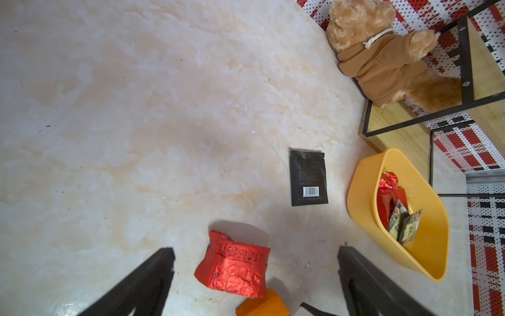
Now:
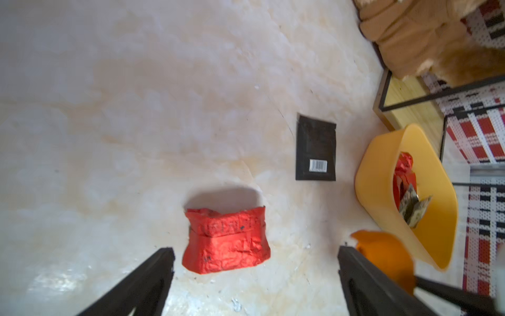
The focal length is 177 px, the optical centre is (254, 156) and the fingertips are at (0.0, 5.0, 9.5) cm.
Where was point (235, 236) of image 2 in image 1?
[243, 264]
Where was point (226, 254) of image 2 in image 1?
[232, 277]
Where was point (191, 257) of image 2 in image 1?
[203, 270]
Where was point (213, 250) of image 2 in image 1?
[223, 269]
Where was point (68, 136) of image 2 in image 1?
[113, 190]
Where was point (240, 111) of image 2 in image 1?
[240, 153]
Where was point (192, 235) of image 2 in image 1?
[208, 252]
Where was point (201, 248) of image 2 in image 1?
[214, 265]
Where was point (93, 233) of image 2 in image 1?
[130, 264]
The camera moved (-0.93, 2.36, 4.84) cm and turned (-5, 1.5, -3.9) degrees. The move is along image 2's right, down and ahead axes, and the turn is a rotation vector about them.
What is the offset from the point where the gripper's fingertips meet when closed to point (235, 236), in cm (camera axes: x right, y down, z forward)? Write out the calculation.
Same point in image 1: (243, 264)
Lens distortion: small
Without the rotation = (243, 264) rotated by (5, -1.5, 3.9) degrees = (232, 243)
Parallax in y = 243 − 236 = 7 px, too small to triangulate
Depth by eye ≈ 17.8 cm
Right of the camera ≈ -1.8 cm
Down from the camera ≈ 7.6 cm
Offset = (right, down, depth) − fingertips = (-1.8, 7.6, 17.8) − (0.0, 5.0, 9.5) = (-1.8, 2.6, 8.3) cm
Between the fingers? no
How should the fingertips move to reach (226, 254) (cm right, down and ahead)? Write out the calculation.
Same point in image 1: (232, 277)
Lens distortion: small
Without the rotation = (232, 277) rotated by (5, -1.5, 3.9) degrees = (221, 254)
Parallax in x = 221 − 226 = -5 px, too small to triangulate
Depth by eye ≈ 17.4 cm
Right of the camera ≈ -2.7 cm
Down from the camera ≈ 9.0 cm
Offset = (right, down, depth) − fingertips = (-2.7, 9.0, 17.4) − (0.0, 5.0, 9.5) = (-2.7, 4.0, 7.9) cm
Between the fingers? no
